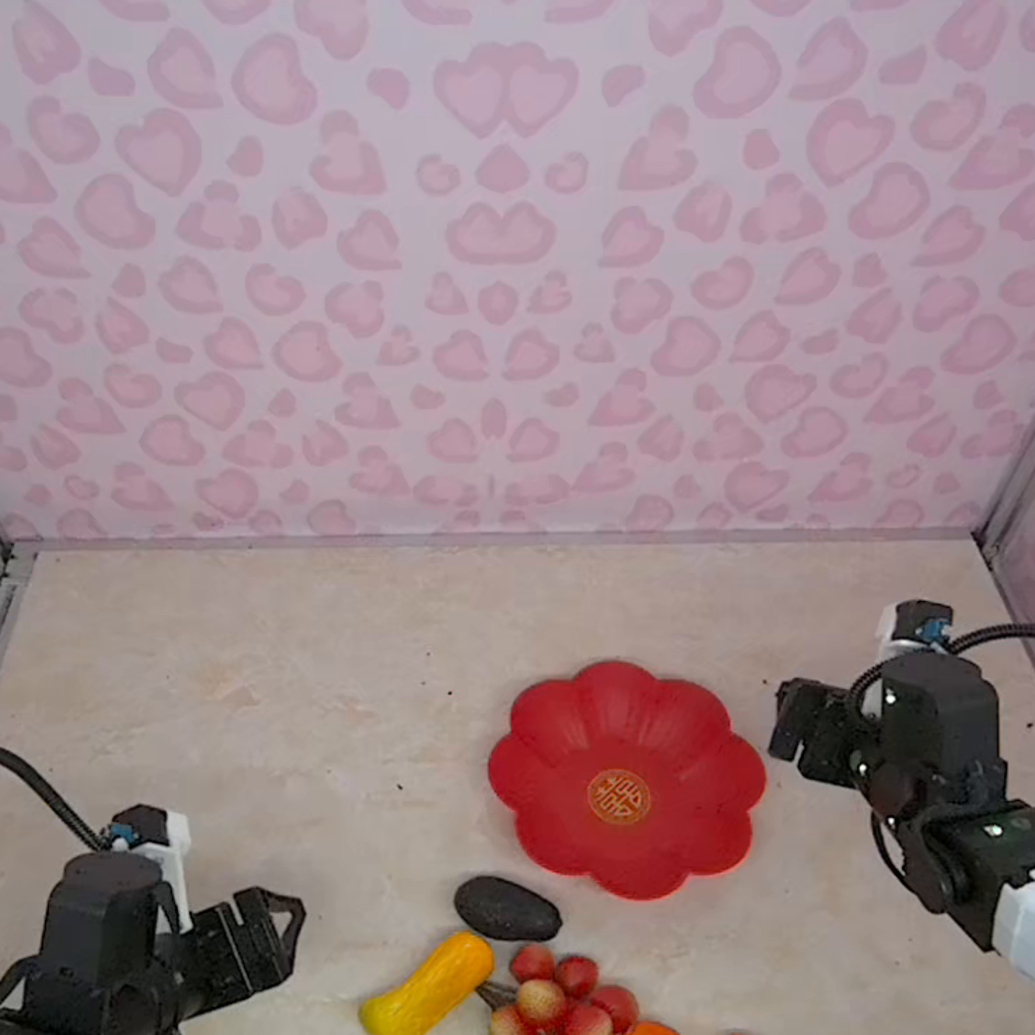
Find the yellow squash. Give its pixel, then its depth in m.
(397, 1014), 0.841 m
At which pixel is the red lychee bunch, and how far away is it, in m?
(556, 1030), 0.796 m
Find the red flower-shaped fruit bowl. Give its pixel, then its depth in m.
(633, 783), 1.023 m
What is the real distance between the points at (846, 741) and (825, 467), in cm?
53.6
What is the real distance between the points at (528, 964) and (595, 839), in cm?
15.0
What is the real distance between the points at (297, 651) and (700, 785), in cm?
44.3
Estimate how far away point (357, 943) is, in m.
0.923
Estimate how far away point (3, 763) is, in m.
0.655
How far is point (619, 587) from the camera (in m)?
1.192
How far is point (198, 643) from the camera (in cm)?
114.4
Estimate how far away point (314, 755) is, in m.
1.053
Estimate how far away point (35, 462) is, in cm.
118.2
